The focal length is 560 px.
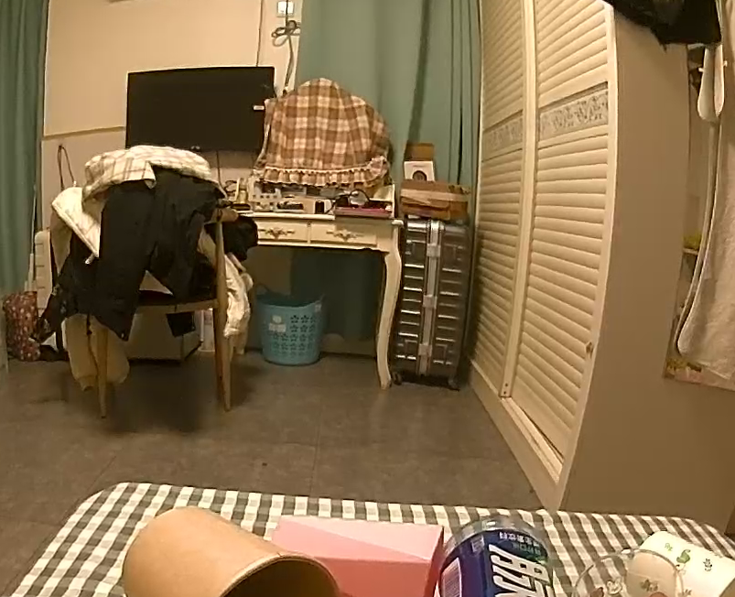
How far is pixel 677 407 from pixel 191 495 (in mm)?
1275

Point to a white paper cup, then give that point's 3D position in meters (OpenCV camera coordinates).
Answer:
(697, 591), at (0.198, 0.146, 0.251)

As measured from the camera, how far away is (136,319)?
7.492ft

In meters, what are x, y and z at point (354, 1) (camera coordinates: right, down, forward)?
(0.005, -1.516, 2.576)

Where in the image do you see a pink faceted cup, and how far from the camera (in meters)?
(370, 573), 0.270 meters

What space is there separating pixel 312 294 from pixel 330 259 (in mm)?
196

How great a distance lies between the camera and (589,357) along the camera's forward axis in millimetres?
1283

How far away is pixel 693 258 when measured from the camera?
122.1 centimetres

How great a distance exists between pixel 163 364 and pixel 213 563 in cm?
232.2

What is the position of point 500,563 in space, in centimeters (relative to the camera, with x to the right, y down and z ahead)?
(7.2, 12.9, 26.0)

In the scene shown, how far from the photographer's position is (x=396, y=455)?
173.2 centimetres

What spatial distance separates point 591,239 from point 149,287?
4.174 feet

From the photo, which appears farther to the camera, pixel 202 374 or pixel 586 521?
pixel 202 374

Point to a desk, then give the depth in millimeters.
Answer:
(332, 230), 2320 millimeters

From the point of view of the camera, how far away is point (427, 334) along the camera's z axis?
2386 millimetres

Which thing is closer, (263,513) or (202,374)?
(263,513)

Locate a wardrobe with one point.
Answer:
(579, 200)

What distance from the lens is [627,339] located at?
1239mm

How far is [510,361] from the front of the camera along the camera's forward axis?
6.629ft

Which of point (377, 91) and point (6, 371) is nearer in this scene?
point (6, 371)

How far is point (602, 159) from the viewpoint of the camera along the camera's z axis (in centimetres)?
139.9
